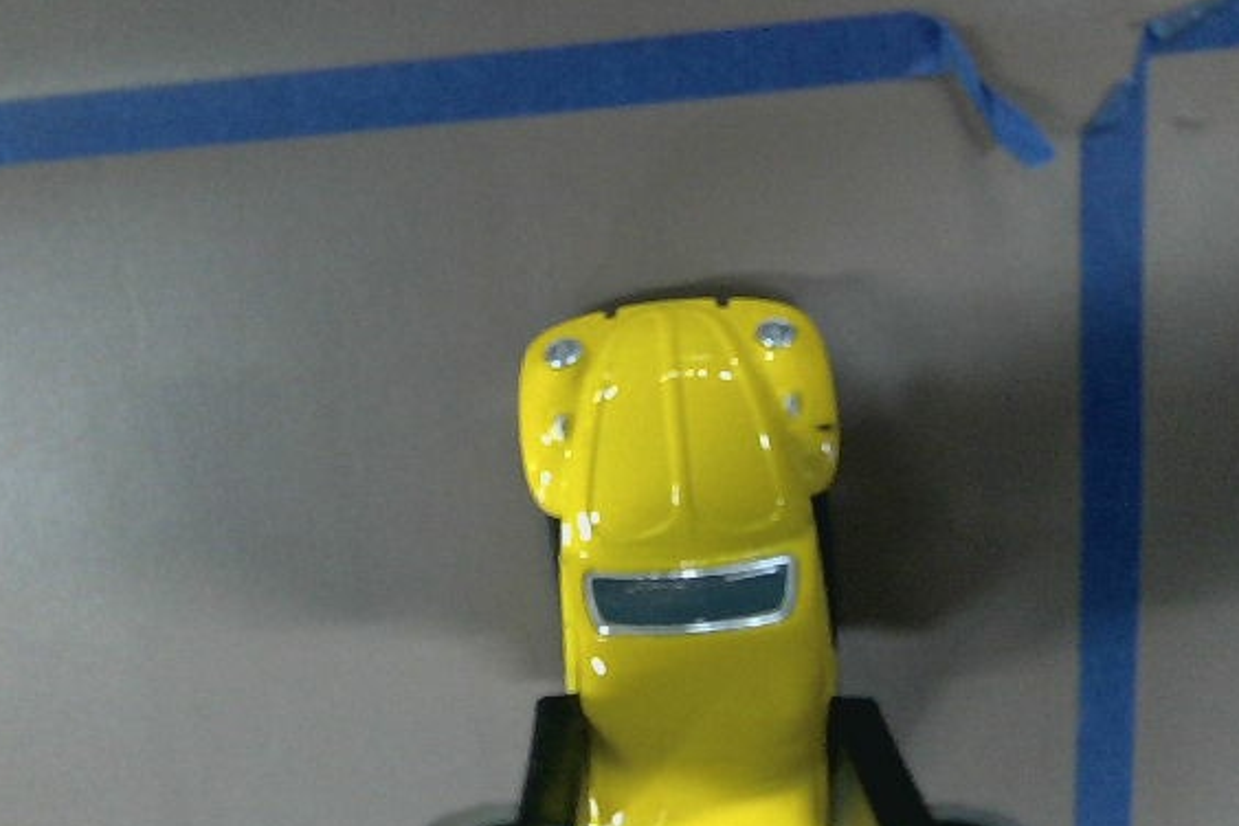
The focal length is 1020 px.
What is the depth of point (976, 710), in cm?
18.3
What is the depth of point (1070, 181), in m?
0.162
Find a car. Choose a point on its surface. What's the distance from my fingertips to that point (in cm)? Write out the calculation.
Where the fingertips would meet: pixel (716, 749), depth ≈ 16.0 cm
Car: pixel (679, 418), depth ≈ 14.9 cm
Forward = object depth - fingertip depth = 14.9 - 16.0 = -1.1 cm
Right of the fingertips ≈ -0.6 cm
Down from the fingertips ≈ -5.3 cm
Straight-line distance = √(forward² + right² + down²) = √((-1.1)² + (-0.6)² + (-5.3)²) = 5.4 cm
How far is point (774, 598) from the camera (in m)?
0.146
